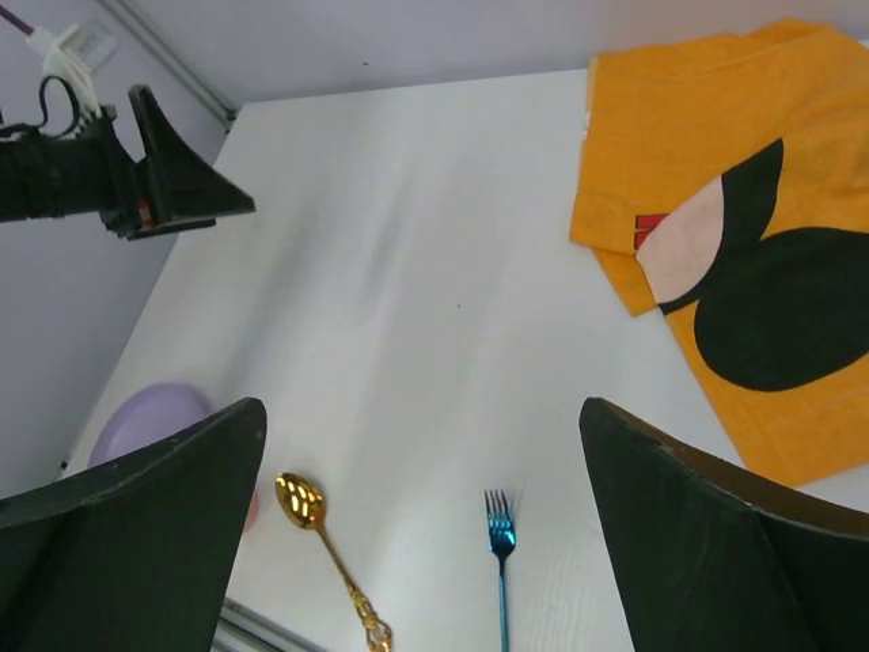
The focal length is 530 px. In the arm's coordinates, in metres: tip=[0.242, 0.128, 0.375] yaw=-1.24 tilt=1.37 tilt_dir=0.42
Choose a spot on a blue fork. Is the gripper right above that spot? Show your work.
Blue fork: at (503, 533)
Spot straight below the gripper: (592, 538)
Gap right in the image: about -0.078 m
Gap up in the image: about 0.008 m
Image right, in the arm's axes = (cos(yaw), sin(yaw)) = (cos(-1.24), sin(-1.24)) = (0.325, -0.946)
Image up, in the arm's axes = (-sin(yaw), cos(yaw)) = (0.946, 0.325)
Move = gap right * image right + gap up * image up = -0.078 * (0.325, -0.946) + 0.008 * (0.946, 0.325) = (-0.018, 0.076) m
Goal = tip + move = (0.242, 0.128) + (-0.018, 0.076) = (0.224, 0.204) m
Distance to move = sqrt((-0.018)^2 + 0.076^2) = 0.078 m
Lined up (within 0.02 m)? 0.078 >= 0.02, so no
